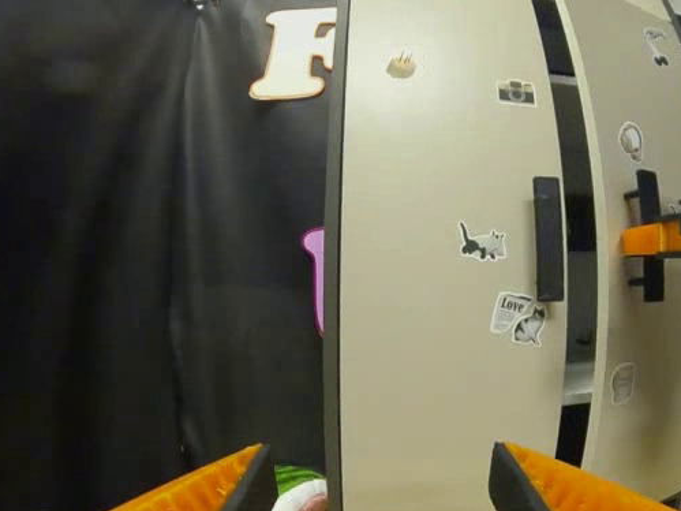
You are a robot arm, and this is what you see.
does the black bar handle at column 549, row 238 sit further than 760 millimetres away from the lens no
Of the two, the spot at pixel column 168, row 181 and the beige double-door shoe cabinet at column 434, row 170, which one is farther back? the spot at pixel column 168, row 181
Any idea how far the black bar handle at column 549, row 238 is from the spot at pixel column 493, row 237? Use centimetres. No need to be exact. 6 centimetres
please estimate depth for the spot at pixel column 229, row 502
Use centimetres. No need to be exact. 10 centimetres
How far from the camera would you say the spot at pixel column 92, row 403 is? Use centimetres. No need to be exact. 61 centimetres
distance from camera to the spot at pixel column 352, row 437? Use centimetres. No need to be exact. 43 centimetres
